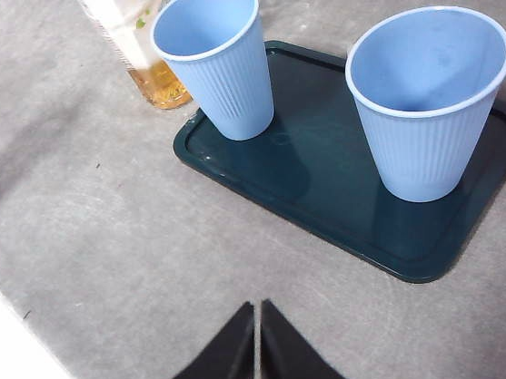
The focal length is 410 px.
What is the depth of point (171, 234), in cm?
35.3
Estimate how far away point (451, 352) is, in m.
0.250
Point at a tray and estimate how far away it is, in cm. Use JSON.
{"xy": [307, 170], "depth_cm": 34.2}
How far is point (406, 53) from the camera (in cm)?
26.3
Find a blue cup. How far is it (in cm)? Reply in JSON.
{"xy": [208, 40], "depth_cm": 34.7}
